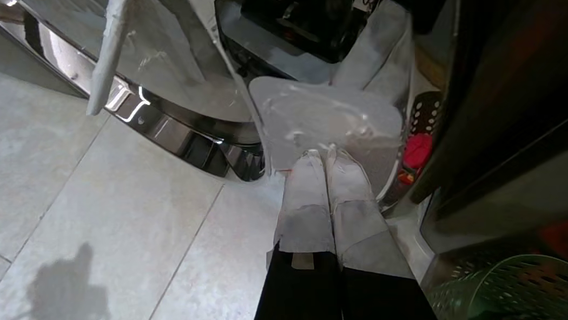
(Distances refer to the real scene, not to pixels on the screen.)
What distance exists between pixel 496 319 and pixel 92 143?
944 mm

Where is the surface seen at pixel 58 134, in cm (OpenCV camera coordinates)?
(-56.9, -6.3, 88.9)

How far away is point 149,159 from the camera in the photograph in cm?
84.0

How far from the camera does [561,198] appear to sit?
310mm

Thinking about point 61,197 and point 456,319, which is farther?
point 61,197

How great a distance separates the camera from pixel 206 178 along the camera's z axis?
32.25 inches

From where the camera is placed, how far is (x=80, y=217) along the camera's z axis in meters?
0.803

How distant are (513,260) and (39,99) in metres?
1.098

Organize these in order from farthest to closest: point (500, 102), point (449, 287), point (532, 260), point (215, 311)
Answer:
point (215, 311), point (449, 287), point (532, 260), point (500, 102)

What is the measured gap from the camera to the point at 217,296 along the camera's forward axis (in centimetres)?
71.2

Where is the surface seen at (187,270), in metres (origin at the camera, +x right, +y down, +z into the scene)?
(-0.206, 0.235, 0.736)

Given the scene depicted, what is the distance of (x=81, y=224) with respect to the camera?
31.38 inches

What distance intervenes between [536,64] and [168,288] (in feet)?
2.389

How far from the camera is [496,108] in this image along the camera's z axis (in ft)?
0.914

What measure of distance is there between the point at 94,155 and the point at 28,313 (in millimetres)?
368

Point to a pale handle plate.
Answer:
(327,112)

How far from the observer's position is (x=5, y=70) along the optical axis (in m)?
0.925

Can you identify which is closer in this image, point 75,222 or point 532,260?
point 532,260
